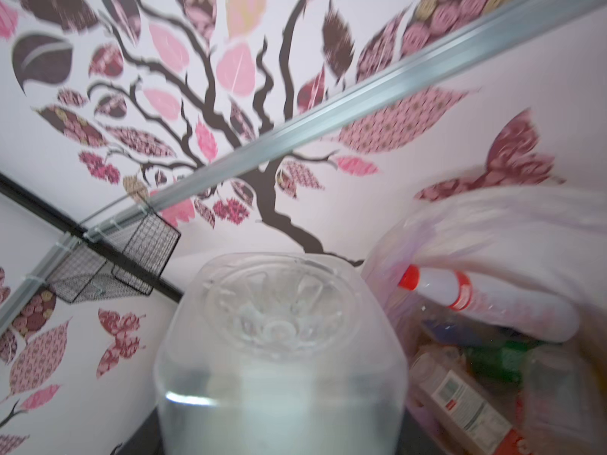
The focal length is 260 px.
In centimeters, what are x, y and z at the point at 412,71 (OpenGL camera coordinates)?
(11.6, 15.9, -28.5)

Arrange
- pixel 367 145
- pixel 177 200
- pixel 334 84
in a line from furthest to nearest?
pixel 177 200 → pixel 367 145 → pixel 334 84

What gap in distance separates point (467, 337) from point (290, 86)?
1.264ft

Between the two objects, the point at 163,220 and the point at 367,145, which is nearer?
the point at 367,145

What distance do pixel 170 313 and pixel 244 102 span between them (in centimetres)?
81.0

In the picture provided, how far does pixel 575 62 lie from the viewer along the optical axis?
29.4cm

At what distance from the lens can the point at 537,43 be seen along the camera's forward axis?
283 millimetres

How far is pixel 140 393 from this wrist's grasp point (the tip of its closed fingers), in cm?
94.5

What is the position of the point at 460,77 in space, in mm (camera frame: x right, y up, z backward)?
(182, 165, -314)

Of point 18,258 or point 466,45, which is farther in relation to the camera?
point 18,258

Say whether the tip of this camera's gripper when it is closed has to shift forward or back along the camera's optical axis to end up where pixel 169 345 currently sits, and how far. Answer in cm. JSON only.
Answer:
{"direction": "back", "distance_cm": 3.0}

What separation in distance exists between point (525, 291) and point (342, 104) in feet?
0.98

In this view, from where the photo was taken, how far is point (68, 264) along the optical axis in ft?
2.08

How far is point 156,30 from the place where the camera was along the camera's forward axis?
0.29m

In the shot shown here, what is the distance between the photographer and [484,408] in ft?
1.05

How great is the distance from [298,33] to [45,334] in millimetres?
860

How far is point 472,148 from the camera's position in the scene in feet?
1.26

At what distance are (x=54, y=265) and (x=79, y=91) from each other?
0.48 m

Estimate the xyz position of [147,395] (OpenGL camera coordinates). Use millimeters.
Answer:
(-499, -499, -781)

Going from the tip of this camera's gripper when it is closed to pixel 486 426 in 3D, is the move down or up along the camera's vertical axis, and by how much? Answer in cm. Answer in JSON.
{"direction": "down", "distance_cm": 15.9}

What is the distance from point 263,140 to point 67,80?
1.059 ft

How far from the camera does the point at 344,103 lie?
318mm

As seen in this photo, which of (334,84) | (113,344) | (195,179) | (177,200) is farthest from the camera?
(113,344)

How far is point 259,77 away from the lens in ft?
1.08

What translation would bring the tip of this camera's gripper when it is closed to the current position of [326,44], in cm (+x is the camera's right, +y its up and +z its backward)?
(3.7, 24.7, -19.9)

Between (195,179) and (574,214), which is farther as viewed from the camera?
(195,179)

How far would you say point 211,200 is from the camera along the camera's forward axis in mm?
535
